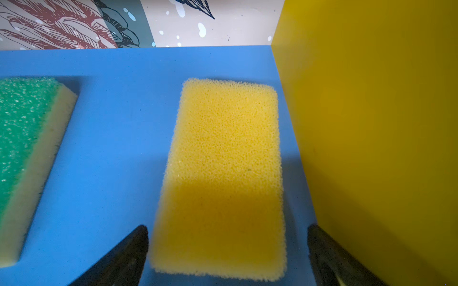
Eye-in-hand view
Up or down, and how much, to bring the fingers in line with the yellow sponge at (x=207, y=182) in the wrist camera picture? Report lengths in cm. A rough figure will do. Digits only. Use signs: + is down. -2
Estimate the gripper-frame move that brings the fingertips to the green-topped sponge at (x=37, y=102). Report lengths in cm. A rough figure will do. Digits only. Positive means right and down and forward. [-13, -6, 5]
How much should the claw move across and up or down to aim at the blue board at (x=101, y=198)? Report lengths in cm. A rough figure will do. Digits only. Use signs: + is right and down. [-9, 0]
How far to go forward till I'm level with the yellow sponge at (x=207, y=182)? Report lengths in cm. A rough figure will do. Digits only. 2
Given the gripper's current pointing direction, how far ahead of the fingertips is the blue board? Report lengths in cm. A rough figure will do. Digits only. 2
